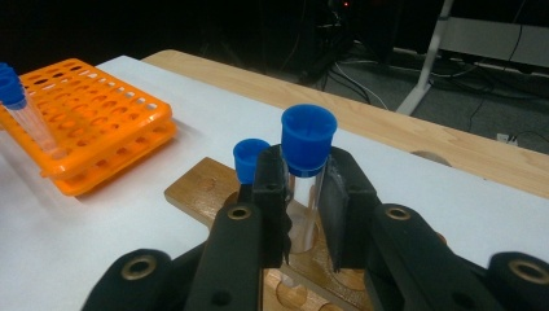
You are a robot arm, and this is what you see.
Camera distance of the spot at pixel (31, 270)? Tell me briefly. Roughly 217 mm.
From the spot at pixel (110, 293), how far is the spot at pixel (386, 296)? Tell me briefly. About 59 mm.
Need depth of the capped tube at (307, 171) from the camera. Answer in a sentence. It's roughly 77 mm from the lens.
